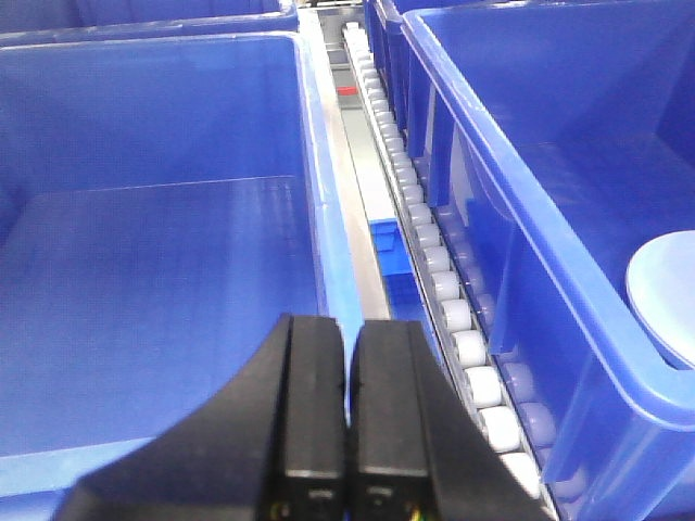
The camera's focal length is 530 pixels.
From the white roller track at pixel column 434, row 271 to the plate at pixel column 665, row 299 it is 193 mm.
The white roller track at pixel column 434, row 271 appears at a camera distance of 513 mm.
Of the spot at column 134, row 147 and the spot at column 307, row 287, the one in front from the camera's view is the spot at column 307, row 287.
